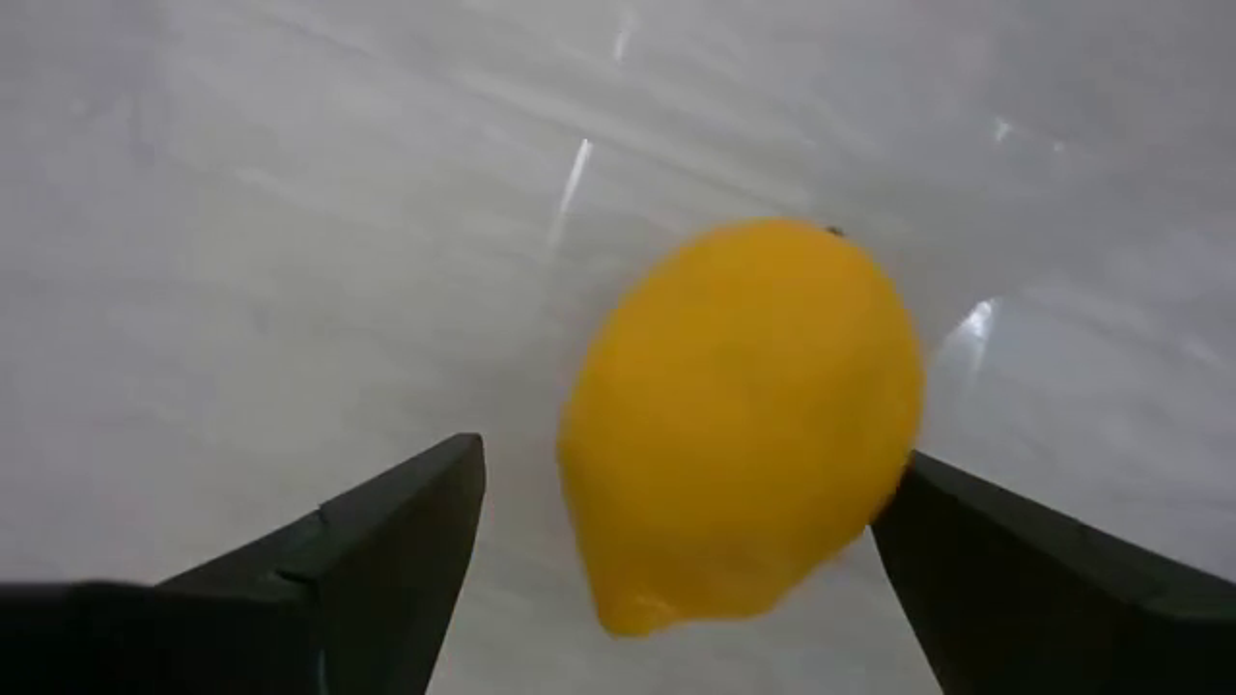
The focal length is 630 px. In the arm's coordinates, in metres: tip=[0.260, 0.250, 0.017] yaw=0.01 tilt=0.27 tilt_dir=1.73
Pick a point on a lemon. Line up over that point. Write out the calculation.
Lemon: pixel (744, 416)
Going straight down, the gripper lands at: (682, 456)
Error right in the image ≈ 0.007 m
Error up in the image ≈ 0.011 m
Image right, in the arm's axes = (cos(yaw), sin(yaw)) = (cos(0.01), sin(0.01)) = (1.000, 0.010)
Image up, in the arm's axes = (-sin(yaw), cos(yaw)) = (-0.010, 1.000)
Move = error right × image right + error up × image up = 0.007 × (1.000, 0.010) + 0.011 × (-0.010, 1.000) = (0.007, 0.011) m
New position = tip + move = (0.260, 0.250) + (0.007, 0.011) = (0.267, 0.261) m
Length of the move = √(0.007² + 0.011²) = 0.013 m
Lined up to begin with (within 0.02 m)? 0.013 < 0.02, so yes
